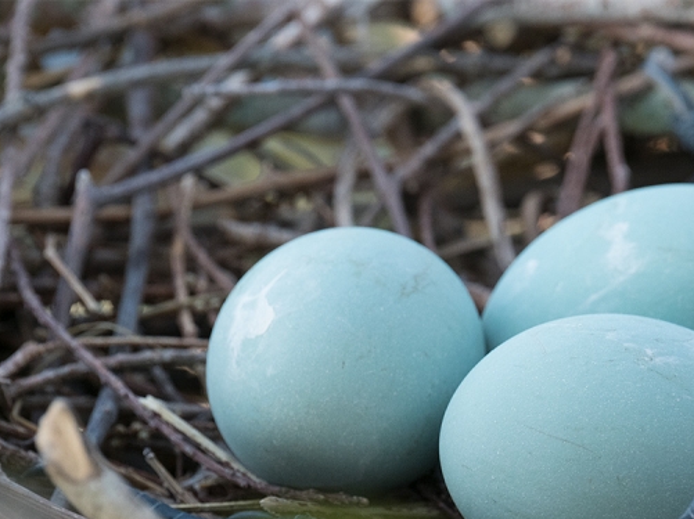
- Estimate how far the surface at (604, 404) lies from the twig at (139, 234) in the physical scene. Answer in a sentence.
- Measured in 3D, the distance from the twig at (139, 234) to the surface at (604, 404) is 11.6 centimetres.
- Given 50 centimetres, is the surface at (635, 7) nearer the camera than that?
- yep
- For my depth test, please say which of the twig at (139, 234) and the egg shell at (596, 439) is the farther object. Answer in a sentence.
- Of the twig at (139, 234) and the egg shell at (596, 439), the one farther from the camera is the twig.
- So how far away from us is the surface at (500, 450) in this picture? Answer in a sentence.
- The range from the camera to the surface at (500, 450) is 17.2 centimetres.
- what depth is the surface at (513, 438) at
Answer in a sentence.
- The z-distance from the camera to the surface at (513, 438) is 17.2 centimetres.
- how far away is the surface at (604, 404) from the camera in this shot
Tell me briefly.
- The surface at (604, 404) sits 17.1 centimetres from the camera.
- What is the Euclidean distance between the egg shell at (596, 439) and the surface at (635, 7)? Answer in a sentence.
- The real-world distance between the egg shell at (596, 439) and the surface at (635, 7) is approximately 14.1 centimetres.
